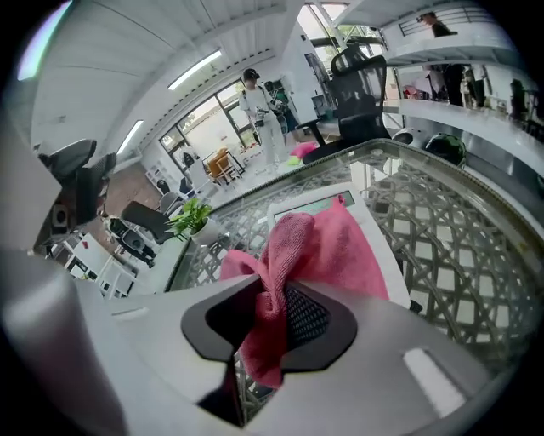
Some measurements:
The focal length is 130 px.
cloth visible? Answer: Yes.
